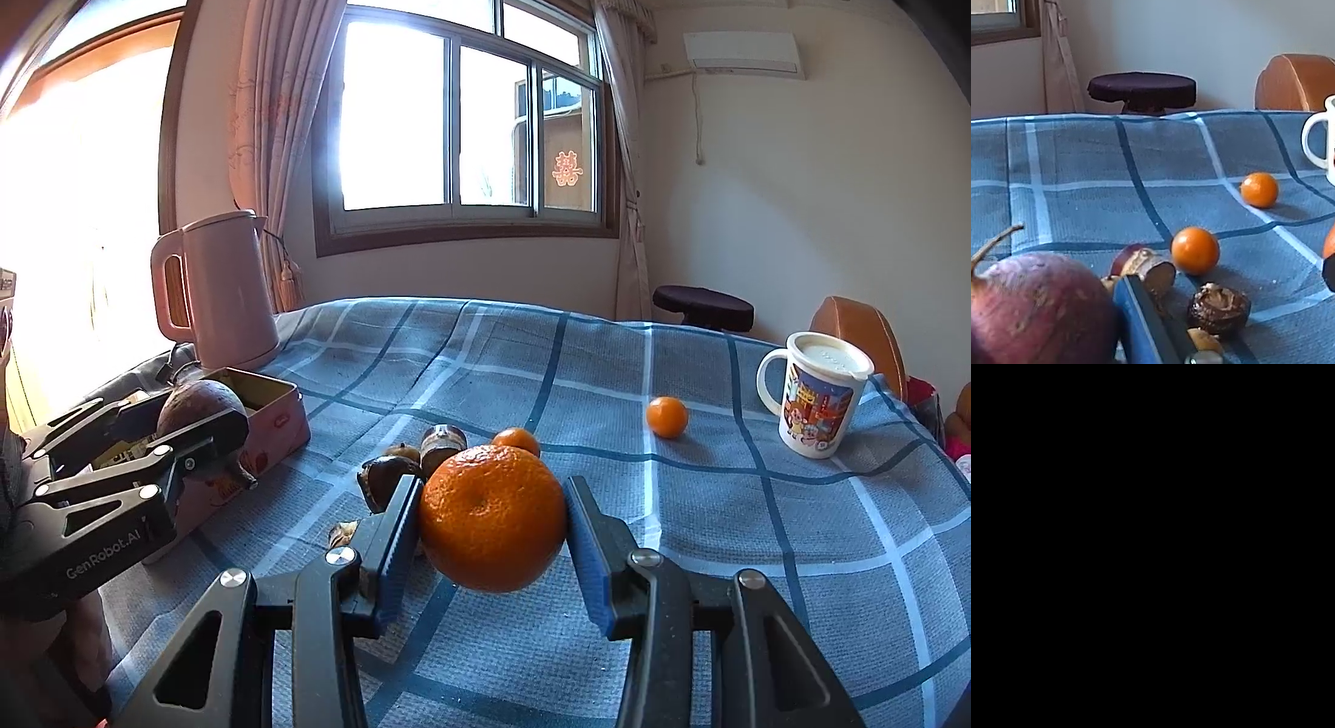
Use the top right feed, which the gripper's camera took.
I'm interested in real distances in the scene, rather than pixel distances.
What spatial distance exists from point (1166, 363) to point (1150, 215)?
0.961ft

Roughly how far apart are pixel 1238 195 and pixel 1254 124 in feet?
0.417

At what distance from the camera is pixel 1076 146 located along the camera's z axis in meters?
0.433

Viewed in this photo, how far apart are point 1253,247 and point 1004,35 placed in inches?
77.13

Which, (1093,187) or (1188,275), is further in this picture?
(1093,187)

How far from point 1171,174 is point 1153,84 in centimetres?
176.5

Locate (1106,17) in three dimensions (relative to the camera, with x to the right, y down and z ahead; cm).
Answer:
(-25.9, -105.8, 245.2)

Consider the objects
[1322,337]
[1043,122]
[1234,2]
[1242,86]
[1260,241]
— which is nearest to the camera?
[1322,337]

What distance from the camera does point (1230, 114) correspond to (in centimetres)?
51.6

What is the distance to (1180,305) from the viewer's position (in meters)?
0.259

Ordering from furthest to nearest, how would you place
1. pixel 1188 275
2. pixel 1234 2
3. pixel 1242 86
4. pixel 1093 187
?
pixel 1242 86, pixel 1234 2, pixel 1093 187, pixel 1188 275

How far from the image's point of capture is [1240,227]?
36.1 cm

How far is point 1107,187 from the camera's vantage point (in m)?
0.401

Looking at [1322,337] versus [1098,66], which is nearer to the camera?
[1322,337]

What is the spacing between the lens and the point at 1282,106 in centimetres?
156.1

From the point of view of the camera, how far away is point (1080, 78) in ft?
8.553

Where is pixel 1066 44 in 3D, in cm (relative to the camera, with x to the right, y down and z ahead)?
(-50.0, -84.5, 233.8)

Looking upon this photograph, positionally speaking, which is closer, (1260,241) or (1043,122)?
(1260,241)

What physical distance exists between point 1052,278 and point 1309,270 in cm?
25.6

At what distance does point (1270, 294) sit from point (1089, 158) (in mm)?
240

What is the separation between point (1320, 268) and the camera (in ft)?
0.968

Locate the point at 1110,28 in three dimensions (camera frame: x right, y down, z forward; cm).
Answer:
(-23.5, -99.1, 247.6)

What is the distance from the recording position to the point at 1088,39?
2.521m
